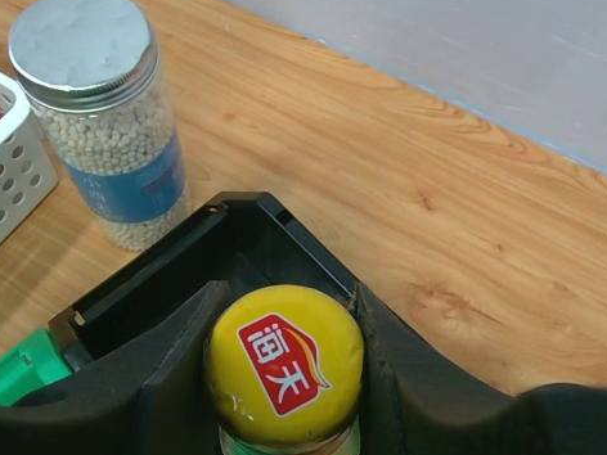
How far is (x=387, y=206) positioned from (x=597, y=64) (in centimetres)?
15.4

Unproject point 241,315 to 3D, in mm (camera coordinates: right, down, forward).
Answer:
(-12, 18, 112)

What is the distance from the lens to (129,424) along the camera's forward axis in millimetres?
72

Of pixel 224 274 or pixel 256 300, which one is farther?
pixel 224 274

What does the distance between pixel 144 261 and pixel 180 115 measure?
13.2 centimetres

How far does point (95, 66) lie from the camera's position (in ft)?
0.712

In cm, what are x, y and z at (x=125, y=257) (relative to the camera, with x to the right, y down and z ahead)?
(-10.9, 1.8, 34.0)

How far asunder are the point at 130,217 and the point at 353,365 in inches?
8.72

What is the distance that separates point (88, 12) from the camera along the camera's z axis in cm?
22.8

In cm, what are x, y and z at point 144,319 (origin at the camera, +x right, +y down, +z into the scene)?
(-8.8, 5.1, 30.9)

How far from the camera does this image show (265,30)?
1.429 feet

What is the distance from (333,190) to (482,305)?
120 mm

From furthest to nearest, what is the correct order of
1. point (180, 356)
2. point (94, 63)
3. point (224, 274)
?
point (224, 274)
point (94, 63)
point (180, 356)

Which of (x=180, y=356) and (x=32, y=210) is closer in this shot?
(x=180, y=356)

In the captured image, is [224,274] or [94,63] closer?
[94,63]

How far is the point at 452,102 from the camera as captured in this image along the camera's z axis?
0.413m

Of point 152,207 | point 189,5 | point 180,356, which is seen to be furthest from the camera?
point 189,5

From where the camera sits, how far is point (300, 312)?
4.37 inches

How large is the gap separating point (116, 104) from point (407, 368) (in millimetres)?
179

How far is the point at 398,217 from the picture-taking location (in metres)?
0.366

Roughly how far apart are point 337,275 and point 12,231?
8.39 inches

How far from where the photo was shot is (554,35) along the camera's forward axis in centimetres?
33.2

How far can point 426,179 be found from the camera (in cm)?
38.1
